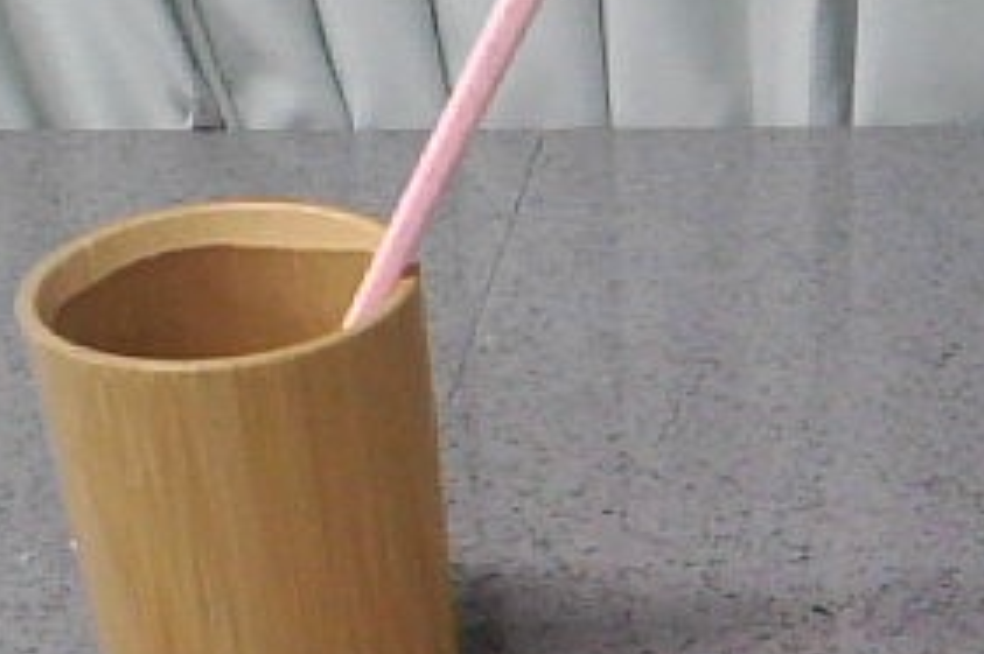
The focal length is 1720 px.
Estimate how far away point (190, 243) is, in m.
0.392
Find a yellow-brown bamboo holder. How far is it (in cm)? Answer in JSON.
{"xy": [257, 536], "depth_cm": 34.9}
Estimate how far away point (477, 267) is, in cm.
66.7
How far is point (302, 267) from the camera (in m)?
0.394
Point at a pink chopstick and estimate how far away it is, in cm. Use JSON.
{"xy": [467, 103], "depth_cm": 33.9}
